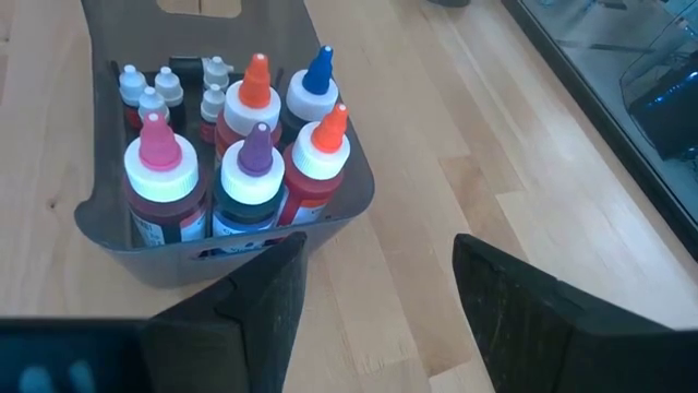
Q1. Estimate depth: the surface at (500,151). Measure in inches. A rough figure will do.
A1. 15

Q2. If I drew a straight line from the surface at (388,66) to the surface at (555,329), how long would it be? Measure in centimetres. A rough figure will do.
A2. 38

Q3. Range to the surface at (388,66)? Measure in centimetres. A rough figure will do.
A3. 40

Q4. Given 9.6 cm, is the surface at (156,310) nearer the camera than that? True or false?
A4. false

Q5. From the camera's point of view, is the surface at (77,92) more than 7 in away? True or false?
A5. true

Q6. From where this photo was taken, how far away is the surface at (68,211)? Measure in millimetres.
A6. 216

